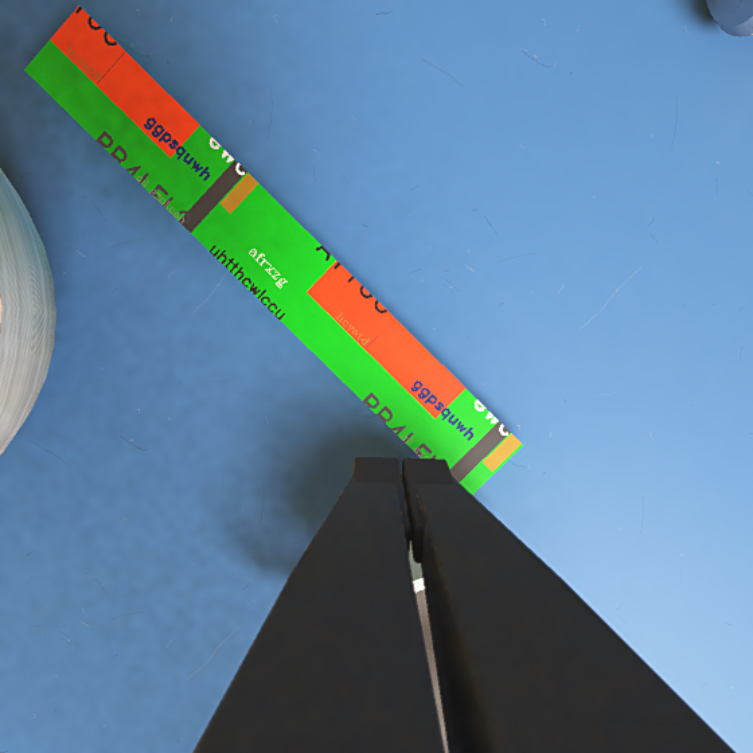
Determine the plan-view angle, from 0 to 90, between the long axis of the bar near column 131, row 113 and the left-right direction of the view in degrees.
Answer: 45 degrees
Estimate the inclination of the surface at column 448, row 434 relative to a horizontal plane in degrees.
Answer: 0 degrees
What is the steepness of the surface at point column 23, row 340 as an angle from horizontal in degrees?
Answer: 84 degrees
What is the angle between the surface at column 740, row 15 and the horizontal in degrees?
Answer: 90 degrees
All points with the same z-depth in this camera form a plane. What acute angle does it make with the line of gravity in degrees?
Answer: 85 degrees
